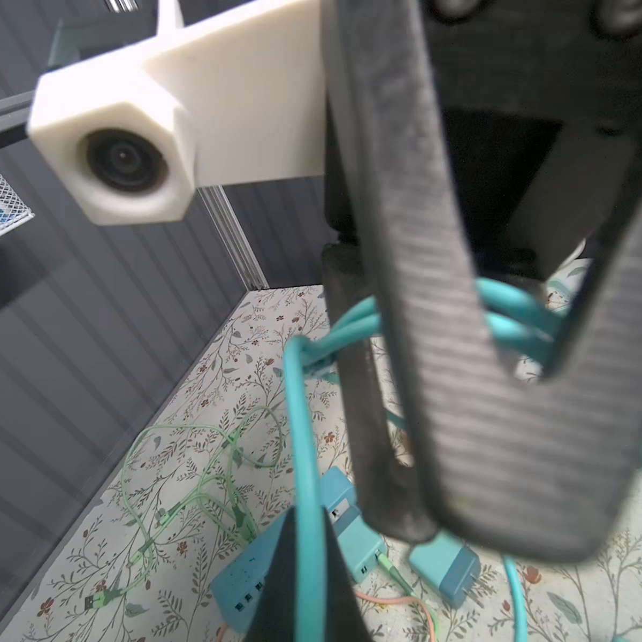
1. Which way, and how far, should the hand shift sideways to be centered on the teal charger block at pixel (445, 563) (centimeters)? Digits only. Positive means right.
11.8
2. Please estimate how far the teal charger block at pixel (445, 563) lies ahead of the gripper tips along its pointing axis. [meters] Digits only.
0.121
